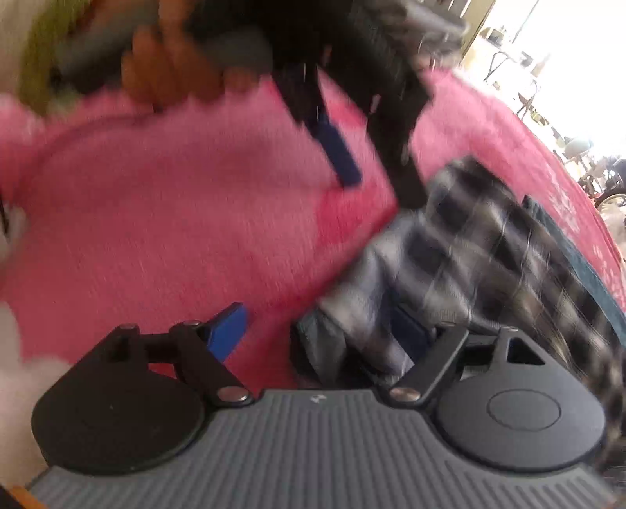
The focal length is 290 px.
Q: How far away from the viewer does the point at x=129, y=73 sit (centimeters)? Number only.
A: 11.6
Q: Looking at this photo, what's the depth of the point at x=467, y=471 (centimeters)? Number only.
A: 3.7
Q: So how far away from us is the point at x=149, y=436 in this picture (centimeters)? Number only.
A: 4.3
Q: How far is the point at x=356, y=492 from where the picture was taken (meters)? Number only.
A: 0.036
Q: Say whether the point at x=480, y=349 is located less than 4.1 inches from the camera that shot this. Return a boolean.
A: True
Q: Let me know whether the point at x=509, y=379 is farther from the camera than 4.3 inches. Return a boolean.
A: False
